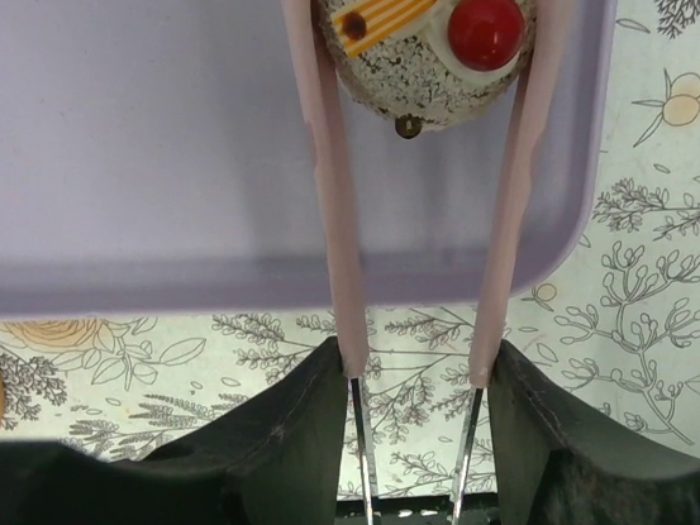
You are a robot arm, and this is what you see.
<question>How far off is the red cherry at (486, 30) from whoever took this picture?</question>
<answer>92 millimetres</answer>
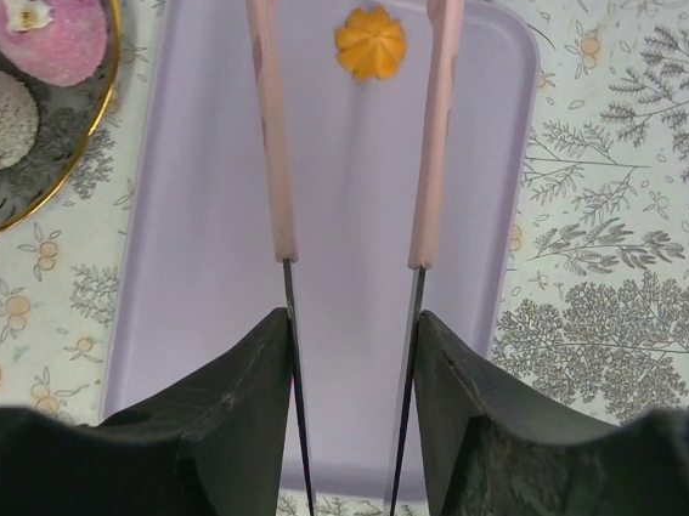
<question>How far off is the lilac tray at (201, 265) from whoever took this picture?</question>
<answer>310 millimetres</answer>
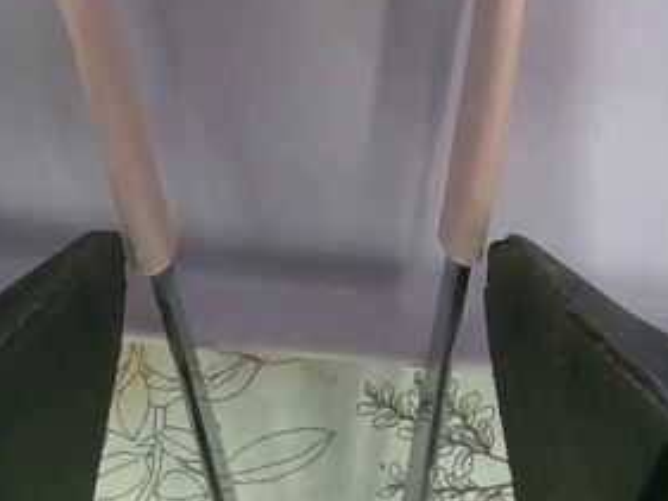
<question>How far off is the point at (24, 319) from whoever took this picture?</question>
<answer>107 millimetres</answer>
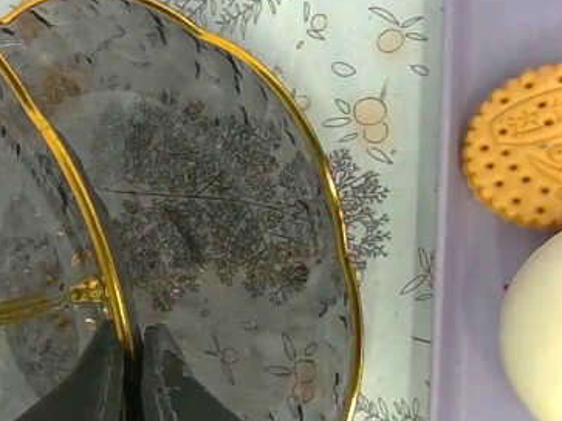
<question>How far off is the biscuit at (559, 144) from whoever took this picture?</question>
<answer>212 millimetres</answer>
